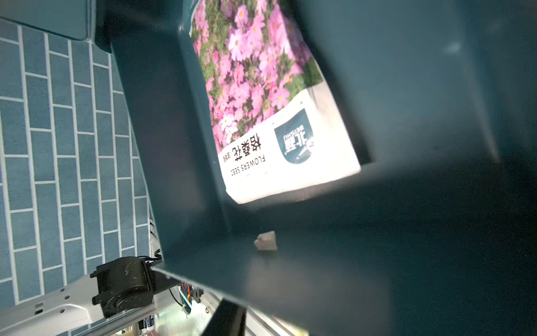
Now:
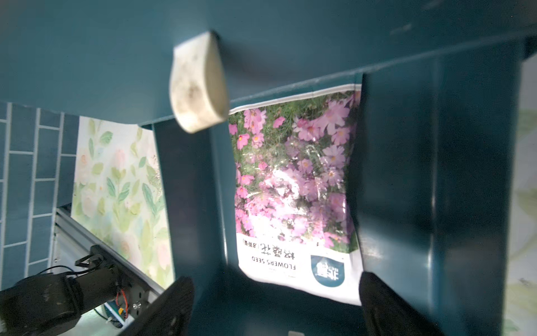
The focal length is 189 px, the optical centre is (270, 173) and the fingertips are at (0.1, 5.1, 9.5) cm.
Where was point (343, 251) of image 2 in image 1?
[298, 90]
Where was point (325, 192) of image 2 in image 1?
[264, 29]
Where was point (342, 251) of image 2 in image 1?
[297, 91]
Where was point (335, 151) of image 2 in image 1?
out of view
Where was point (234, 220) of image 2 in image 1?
[214, 142]
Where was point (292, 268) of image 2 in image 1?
[262, 160]
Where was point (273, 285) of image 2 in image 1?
[259, 201]
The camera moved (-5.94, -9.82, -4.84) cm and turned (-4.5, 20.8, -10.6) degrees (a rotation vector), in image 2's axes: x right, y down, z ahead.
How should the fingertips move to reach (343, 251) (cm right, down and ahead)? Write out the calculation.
In image 1: (298, 90)
Lens distortion: small
Without the rotation = (298, 90) rotated by (4.5, -20.8, 10.6) degrees = (246, 72)
Disparity in y = 72 - 251 = -179 px
Pixels from centre = 72 - 173 = -101 px
Depth = (focal length · move down - pixels from centre · move ahead) / disparity = (189 · (-9.82) - (-101) · (-4.84)) / (-179) = (-1855.98 - 488.84) / (-179) = -2344.82 / (-179) = 13.1 cm
Right of the camera ≈ 5.0 cm
Down from the camera ≈ 5.1 cm
From the fingertips = (right, down, depth) - fingertips = (5.0, 5.1, 13.1) - (0.1, 5.1, 9.5) = (4.9, 0.0, 3.6) cm
Would the fingertips close on that exact spot? no
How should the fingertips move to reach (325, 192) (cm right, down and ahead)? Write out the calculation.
In image 1: (264, 29)
Lens distortion: small
Without the rotation = (264, 29) rotated by (4.5, -20.8, 10.6) degrees = (222, -10)
Disparity in y = -10 - 192 = -202 px
Pixels from centre = -10 - 173 = -183 px
Depth = (focal length · move down - pixels from centre · move ahead) / disparity = (189 · (-9.82) - (-183) · (-4.84)) / (-202) = (-1855.98 - 885.72) / (-202) = -2741.7 / (-202) = 13.6 cm
Right of the camera = (x - centre x) · depth / focal length = (325 - 270) · 13.6 / 189 = 4.0 cm
Down from the camera = (y - centre y) · depth / focal length = (192 - 173) · 13.6 / 189 = 1.4 cm
From the fingertips = (right, down, depth) - fingertips = (4.0, 1.4, 13.6) - (0.1, 5.1, 9.5) = (3.9, -3.7, 4.1) cm
Would the fingertips close on that exact spot? no
